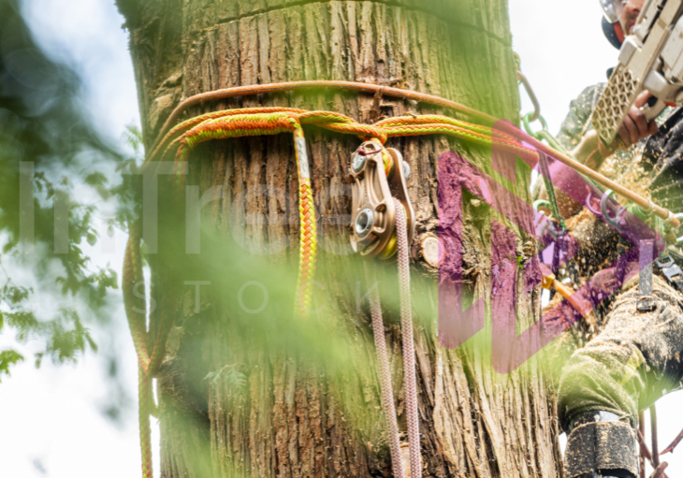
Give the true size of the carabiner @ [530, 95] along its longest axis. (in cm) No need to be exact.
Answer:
11 centimetres.
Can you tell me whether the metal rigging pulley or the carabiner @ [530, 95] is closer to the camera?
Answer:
The metal rigging pulley.
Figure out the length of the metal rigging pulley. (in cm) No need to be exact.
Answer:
19 centimetres.
